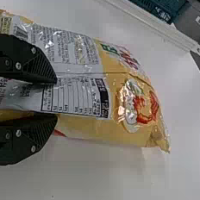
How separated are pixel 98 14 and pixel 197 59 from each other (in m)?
3.303

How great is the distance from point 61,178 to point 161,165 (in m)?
0.152

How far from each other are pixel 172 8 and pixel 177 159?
1.635 feet

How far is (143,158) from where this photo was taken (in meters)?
0.264

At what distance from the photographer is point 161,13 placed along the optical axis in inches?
23.39

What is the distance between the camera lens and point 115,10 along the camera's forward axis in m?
0.540

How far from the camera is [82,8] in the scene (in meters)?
0.448

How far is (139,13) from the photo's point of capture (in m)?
0.553

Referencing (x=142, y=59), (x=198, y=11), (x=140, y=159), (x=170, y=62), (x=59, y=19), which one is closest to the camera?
(x=140, y=159)

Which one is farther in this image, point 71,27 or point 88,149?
point 71,27

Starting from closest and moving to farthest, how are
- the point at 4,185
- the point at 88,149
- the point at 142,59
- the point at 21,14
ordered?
the point at 4,185, the point at 88,149, the point at 21,14, the point at 142,59

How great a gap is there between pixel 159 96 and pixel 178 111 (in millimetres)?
54

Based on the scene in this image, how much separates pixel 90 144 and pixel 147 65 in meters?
0.273

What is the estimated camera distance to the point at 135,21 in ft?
1.862

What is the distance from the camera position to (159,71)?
45.5cm

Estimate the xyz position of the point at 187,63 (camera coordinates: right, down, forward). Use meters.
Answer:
(0.284, -0.119, 0.584)

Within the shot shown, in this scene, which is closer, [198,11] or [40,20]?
[40,20]

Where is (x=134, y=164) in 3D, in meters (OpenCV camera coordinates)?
(0.046, 0.087, 0.250)

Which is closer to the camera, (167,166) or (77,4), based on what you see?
(167,166)

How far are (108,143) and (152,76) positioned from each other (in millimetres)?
232

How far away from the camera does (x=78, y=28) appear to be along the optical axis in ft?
1.275

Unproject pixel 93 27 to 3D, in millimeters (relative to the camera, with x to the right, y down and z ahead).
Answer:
(-14, -165, 424)

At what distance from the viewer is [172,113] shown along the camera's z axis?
1.216 ft
